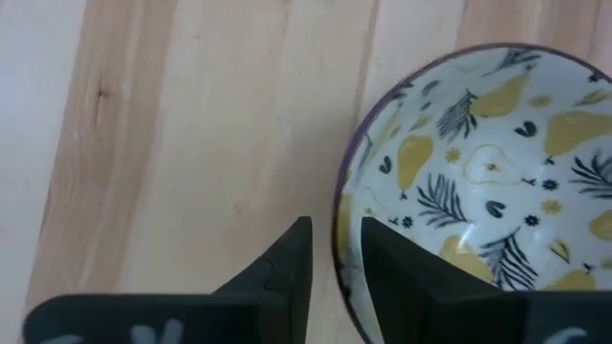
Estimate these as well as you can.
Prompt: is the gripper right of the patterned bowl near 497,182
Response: Nope.

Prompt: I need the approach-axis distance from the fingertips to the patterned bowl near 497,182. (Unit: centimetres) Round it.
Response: 3 cm.

